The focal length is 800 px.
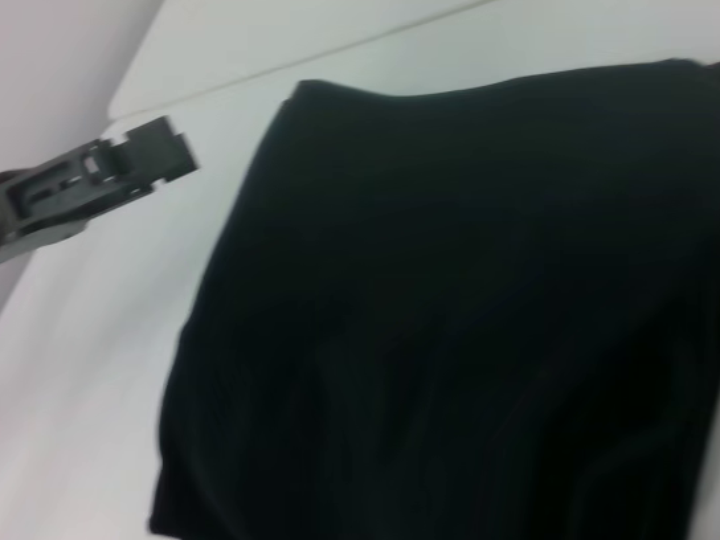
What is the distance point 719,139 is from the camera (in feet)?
0.882

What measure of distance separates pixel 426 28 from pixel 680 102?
19.3 cm

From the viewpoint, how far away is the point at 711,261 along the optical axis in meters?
0.249

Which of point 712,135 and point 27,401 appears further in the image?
point 27,401

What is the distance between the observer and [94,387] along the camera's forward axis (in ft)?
1.693

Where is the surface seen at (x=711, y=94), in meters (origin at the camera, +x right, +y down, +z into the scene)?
(0.123, -0.061, 0.278)

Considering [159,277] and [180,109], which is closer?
[159,277]

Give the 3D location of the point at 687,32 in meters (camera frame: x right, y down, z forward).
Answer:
(0.127, -0.092, 0.309)

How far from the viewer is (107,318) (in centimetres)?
55.4

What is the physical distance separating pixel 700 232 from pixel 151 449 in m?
0.303

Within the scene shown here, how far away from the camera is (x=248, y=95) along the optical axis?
22.37 inches

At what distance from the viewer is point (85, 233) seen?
0.664 metres

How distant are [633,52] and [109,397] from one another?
355 mm

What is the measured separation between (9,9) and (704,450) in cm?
73.3

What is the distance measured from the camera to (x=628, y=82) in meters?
0.304

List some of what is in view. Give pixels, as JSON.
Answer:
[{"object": "shirt", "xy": [479, 324]}]

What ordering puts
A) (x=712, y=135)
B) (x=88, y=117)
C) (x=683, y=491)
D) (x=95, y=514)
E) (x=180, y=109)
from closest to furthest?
(x=683, y=491), (x=712, y=135), (x=95, y=514), (x=180, y=109), (x=88, y=117)

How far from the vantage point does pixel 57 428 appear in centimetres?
52.7
